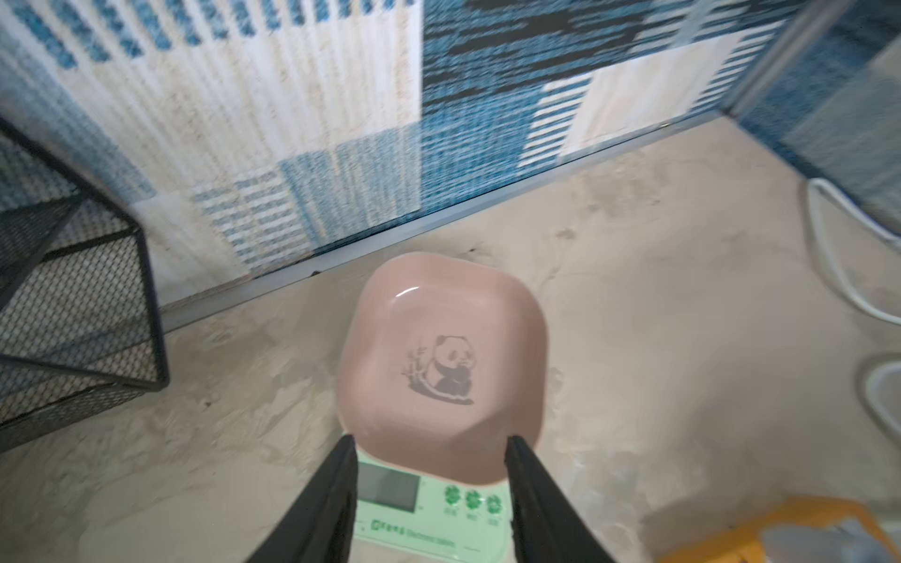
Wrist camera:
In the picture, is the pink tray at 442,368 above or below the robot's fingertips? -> above
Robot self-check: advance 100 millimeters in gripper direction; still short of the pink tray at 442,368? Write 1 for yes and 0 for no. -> 1
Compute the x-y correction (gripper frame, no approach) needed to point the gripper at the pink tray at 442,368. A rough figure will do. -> right: 5 millimeters, down: 94 millimeters
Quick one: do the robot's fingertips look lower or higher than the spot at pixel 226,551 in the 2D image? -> higher
